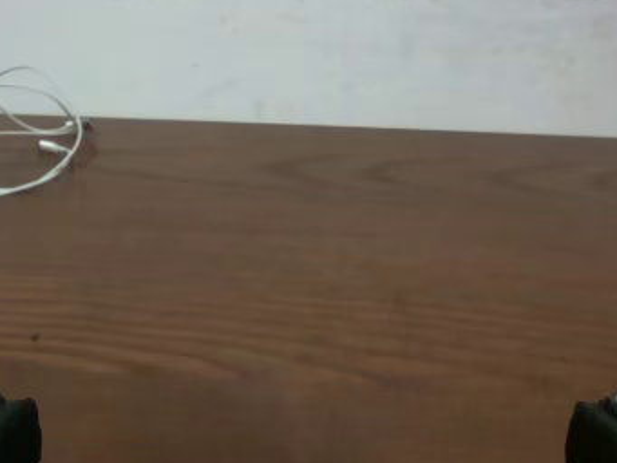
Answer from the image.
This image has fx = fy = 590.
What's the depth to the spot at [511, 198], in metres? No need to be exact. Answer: ~0.49 m
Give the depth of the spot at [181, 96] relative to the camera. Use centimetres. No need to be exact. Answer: ~60 cm
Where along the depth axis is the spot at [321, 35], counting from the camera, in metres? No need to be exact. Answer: ~0.56 m
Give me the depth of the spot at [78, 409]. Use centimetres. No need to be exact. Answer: ~30 cm
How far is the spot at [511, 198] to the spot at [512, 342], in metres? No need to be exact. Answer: ~0.18 m
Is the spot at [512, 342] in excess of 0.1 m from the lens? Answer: yes
